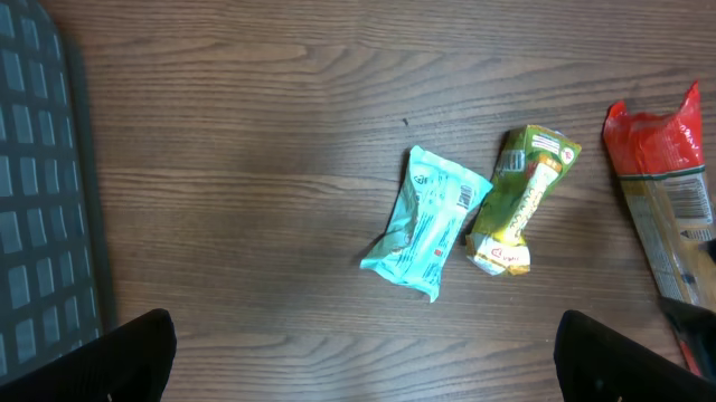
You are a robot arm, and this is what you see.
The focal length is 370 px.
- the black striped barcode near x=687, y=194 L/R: right
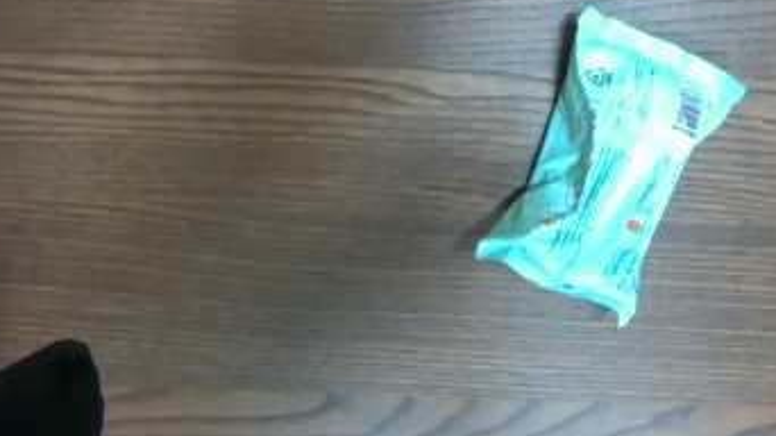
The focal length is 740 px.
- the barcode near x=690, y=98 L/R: right
